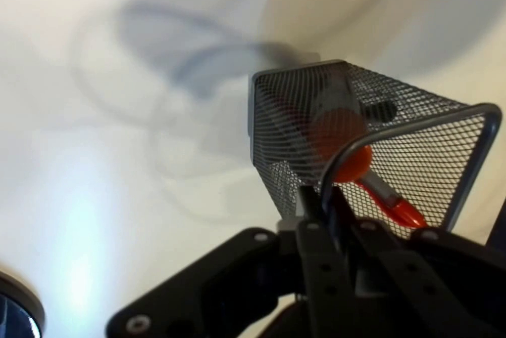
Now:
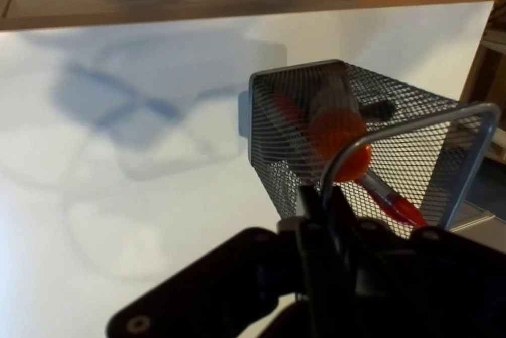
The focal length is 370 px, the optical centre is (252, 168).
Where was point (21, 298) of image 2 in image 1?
[91, 216]
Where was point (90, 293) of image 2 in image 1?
[155, 211]
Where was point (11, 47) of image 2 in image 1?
out of view
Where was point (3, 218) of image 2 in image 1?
[52, 134]
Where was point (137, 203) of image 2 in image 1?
[185, 113]
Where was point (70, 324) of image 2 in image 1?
[142, 240]
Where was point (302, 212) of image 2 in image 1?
on the gripper
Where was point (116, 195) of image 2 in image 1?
[160, 104]
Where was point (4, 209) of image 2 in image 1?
[50, 124]
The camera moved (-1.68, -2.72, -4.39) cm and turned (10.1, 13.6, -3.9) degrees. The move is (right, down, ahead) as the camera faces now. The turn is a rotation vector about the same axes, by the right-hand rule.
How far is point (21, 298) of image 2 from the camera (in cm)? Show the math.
Match in image 1: (91, 216)
Lens distortion: small
Corrected for the turn = (91, 216) rotated by (-10.1, -13.6, 3.9) degrees = (-44, 281)
Shift in x = -44 - 21 = -65 px
Pixels from centre = -44 - 252 = -296 px
Depth = (focal length * move right - pixels from centre * move ahead) / shift = (370 * (-1.68) - (-296) * (-4.39)) / (-65) = (-621.6 - 1299.44) / (-65) = -1921.04 / (-65) = 29.6 cm
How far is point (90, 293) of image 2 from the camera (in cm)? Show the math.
Match in image 1: (155, 211)
Lens distortion: small
Corrected for the turn = (155, 211) rotated by (-10.1, -13.6, 3.9) degrees = (41, 276)
Shift in x = 41 - 90 = -49 px
Pixels from centre = 41 - 252 = -211 px
Depth = (focal length * move right - pixels from centre * move ahead) / shift = (370 * (-1.68) - (-211) * (-4.39)) / (-49) = (-621.6 - 926.29) / (-49) = -1547.89 / (-49) = 31.6 cm
